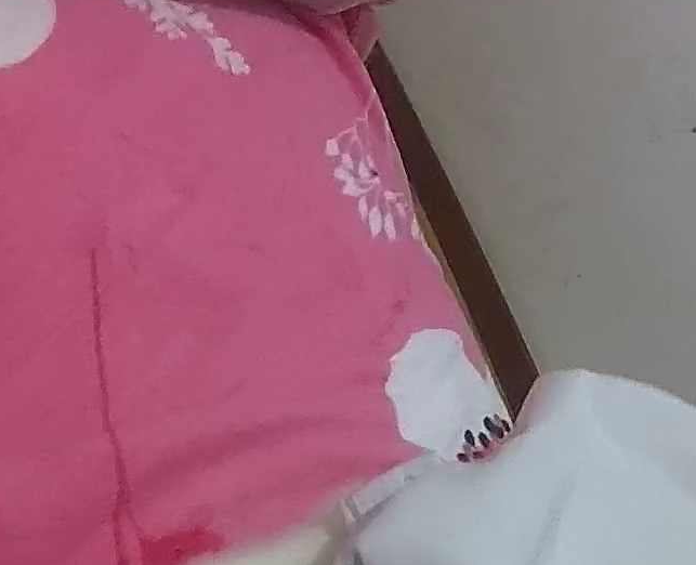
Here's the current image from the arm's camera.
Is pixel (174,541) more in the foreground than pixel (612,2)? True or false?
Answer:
true
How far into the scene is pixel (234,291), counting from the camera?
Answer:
roughly 34.6 cm
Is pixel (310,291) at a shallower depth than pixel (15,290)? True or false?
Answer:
false
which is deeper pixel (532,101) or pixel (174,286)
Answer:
pixel (532,101)
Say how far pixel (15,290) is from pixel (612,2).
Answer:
roughly 116.6 cm
